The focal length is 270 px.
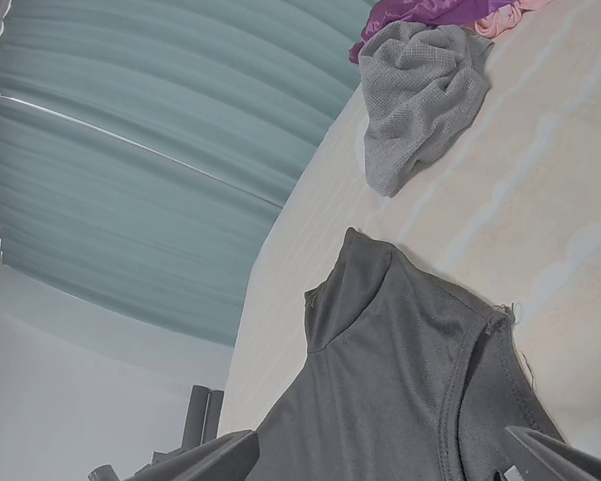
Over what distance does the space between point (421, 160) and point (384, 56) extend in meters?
0.125

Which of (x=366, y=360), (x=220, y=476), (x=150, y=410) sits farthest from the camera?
(x=150, y=410)

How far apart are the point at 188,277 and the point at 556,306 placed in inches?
89.29

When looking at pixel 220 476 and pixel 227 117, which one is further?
pixel 227 117

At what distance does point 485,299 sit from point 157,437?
255.2 centimetres

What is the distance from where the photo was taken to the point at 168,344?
228.5 cm

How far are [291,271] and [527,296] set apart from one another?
0.542m

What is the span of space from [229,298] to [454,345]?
223.5 centimetres

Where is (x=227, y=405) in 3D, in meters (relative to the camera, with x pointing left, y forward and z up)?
(0.274, 0.809, -0.533)

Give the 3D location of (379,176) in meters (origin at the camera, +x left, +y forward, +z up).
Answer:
(-0.089, 0.307, 0.077)

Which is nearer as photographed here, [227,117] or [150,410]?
[227,117]

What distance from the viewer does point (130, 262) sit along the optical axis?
2021 mm

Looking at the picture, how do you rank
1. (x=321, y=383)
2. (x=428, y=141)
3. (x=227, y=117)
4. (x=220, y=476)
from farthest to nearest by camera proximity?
(x=227, y=117) > (x=321, y=383) > (x=428, y=141) > (x=220, y=476)

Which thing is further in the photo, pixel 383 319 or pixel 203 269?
pixel 203 269

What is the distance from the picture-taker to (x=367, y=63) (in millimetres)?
273

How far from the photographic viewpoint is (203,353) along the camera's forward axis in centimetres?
238.1

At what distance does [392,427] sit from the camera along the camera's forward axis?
0.491ft

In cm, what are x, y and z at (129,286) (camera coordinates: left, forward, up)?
(144.3, 213.1, -31.3)

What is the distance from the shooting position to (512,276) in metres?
0.123

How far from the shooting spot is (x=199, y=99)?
4.649 feet

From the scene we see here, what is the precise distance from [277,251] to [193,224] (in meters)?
1.122

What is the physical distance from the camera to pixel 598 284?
0.074 metres

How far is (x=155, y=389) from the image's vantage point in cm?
200.5
